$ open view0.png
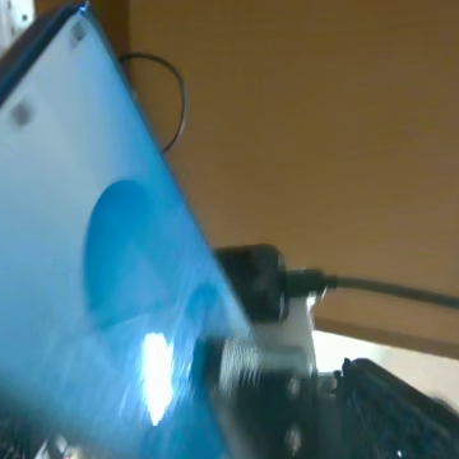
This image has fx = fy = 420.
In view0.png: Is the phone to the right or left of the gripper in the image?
Left
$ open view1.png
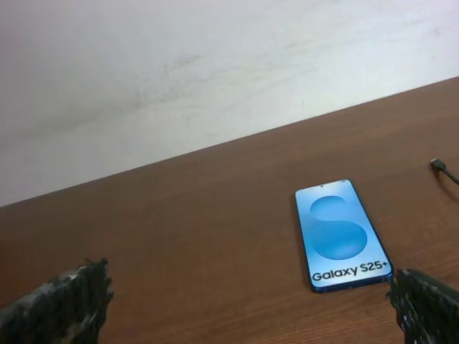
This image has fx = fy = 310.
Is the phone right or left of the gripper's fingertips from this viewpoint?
Right
